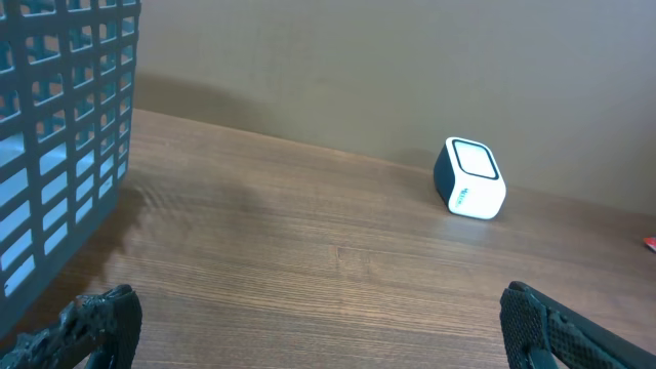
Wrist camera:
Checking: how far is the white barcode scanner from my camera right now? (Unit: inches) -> 20.0 inches.
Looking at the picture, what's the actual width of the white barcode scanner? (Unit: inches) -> 4.7 inches.
